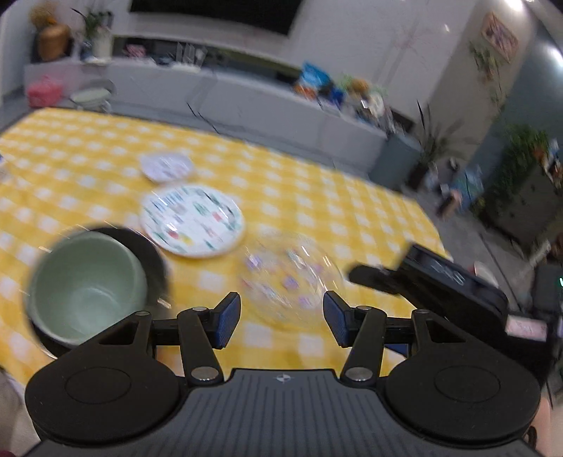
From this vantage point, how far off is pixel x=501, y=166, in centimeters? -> 178.9 centimeters.
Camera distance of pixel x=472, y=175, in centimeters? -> 175.1 centimeters.
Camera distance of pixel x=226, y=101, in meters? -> 1.432 meters.
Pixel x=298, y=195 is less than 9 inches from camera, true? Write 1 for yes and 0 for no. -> 0
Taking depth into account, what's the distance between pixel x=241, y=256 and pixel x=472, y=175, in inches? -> 88.0 inches.
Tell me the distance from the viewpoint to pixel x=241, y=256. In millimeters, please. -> 330 millimeters.
